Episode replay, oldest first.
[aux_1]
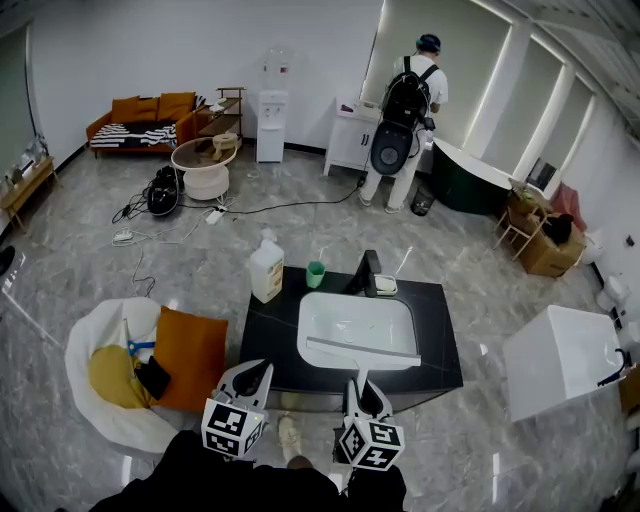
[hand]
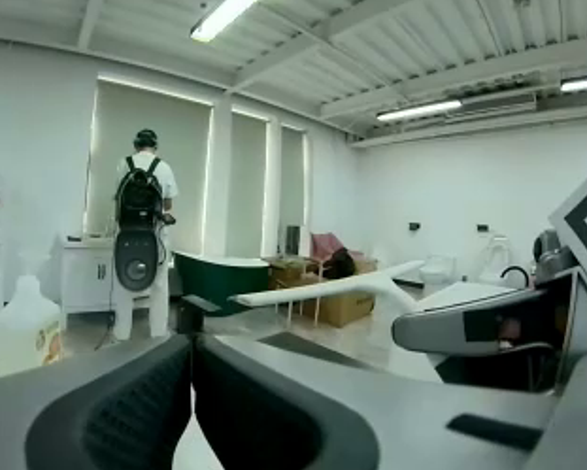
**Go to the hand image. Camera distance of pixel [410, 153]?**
5.61 m

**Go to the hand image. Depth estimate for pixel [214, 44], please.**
2.83 m

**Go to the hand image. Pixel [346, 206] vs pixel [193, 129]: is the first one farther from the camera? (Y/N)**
Y

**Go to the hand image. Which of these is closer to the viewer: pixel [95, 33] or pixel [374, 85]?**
pixel [95, 33]

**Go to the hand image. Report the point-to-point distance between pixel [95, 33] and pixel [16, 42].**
0.94 m

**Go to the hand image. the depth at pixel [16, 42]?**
1.65 m

